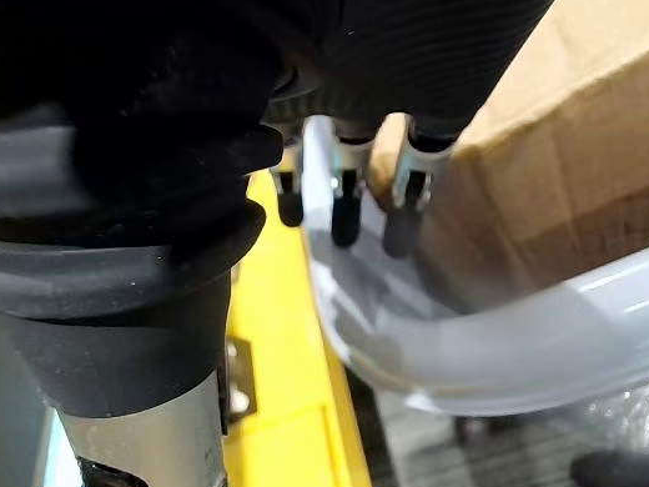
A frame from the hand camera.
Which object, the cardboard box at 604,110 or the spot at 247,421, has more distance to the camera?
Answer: spot at 247,421
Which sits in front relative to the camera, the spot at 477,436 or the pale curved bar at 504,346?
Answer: pale curved bar at 504,346
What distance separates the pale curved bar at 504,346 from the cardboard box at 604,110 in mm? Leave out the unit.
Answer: 85
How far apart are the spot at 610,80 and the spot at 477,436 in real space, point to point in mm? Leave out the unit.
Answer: 515
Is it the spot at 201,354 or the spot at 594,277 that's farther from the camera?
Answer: spot at 594,277
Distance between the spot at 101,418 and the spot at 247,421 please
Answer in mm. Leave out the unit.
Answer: 531
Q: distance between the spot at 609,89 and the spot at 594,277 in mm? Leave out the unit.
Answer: 59
